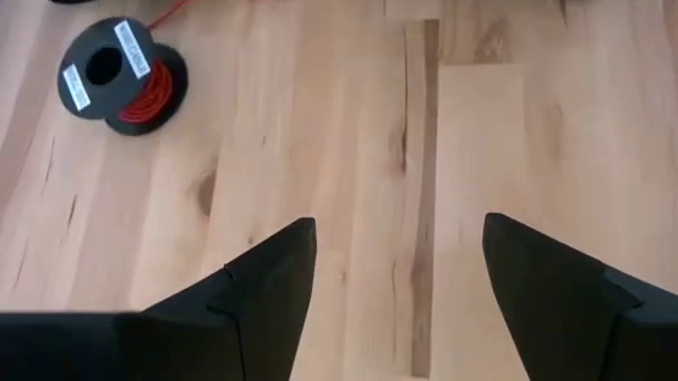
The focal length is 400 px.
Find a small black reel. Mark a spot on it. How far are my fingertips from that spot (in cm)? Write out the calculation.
Where the fingertips would meet: pixel (405, 233), depth: about 11.0 cm
Small black reel: pixel (114, 69), depth: about 24.3 cm
Forward = object depth - fingertip depth = 24.3 - 11.0 = 13.3 cm
Right of the fingertips: about -16.7 cm
Down from the fingertips: about -7.8 cm
Straight-line distance = sqrt(forward^2 + right^2 + down^2) = sqrt(13.3^2 + (-16.7)^2 + (-7.8)^2) = 22.7 cm
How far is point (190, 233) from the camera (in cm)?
23.5
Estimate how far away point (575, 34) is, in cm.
21.8
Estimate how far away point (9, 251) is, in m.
0.26
